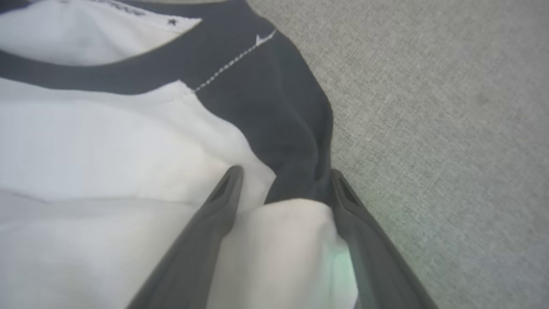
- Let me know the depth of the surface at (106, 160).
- Depth: 99 mm.
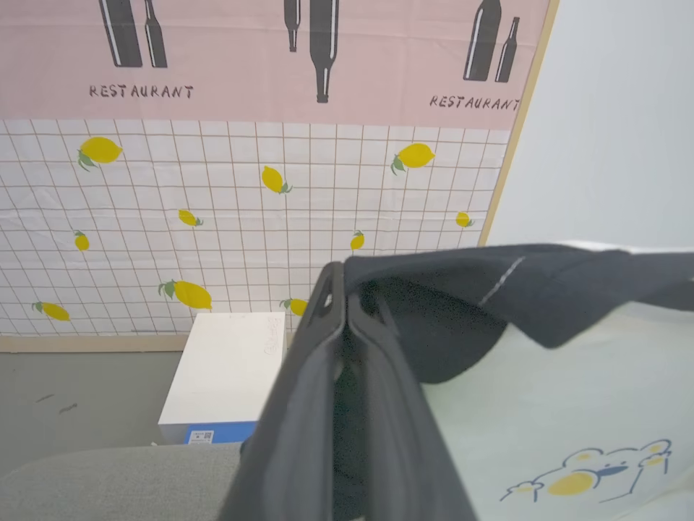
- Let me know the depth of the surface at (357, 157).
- Depth: 680 mm.
